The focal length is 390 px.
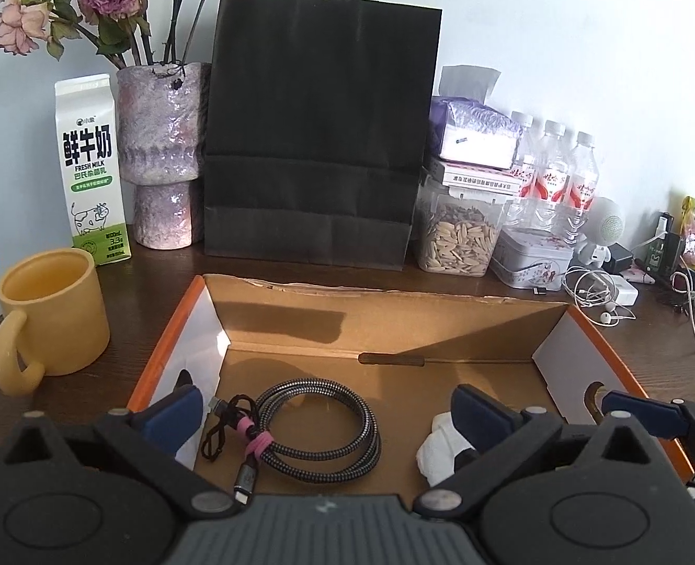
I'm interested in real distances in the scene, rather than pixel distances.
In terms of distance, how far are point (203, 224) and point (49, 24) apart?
1.120 ft

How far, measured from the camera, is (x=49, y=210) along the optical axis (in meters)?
0.533

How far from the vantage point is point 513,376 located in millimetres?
330

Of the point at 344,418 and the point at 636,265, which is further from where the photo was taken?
the point at 636,265

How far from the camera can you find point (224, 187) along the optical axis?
0.440 metres

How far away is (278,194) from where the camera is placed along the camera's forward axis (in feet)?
1.477

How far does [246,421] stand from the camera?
22.9 centimetres

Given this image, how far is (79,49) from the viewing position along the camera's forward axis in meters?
0.413

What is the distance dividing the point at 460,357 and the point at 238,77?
0.376 metres

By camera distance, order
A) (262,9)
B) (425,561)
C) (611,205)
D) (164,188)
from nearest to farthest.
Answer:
(425,561) → (262,9) → (164,188) → (611,205)

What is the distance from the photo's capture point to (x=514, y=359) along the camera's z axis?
0.348 meters

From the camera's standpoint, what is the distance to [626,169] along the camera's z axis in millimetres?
554

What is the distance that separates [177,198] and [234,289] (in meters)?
0.228

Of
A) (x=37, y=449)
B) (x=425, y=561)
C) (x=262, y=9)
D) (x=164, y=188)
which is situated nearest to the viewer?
(x=425, y=561)

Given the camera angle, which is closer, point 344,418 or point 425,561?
point 425,561

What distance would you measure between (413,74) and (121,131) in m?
0.346

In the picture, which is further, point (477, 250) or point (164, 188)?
point (477, 250)

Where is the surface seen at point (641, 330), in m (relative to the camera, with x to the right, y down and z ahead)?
(0.422, 0.065, 0.438)

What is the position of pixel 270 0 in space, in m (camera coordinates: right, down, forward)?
(-0.082, -0.318, 0.350)

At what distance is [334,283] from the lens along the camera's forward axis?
45.3cm

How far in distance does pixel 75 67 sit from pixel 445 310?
0.624 metres

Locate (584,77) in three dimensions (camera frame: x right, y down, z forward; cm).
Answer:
(38.5, -33.0, 47.9)

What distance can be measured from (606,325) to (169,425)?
0.523 metres
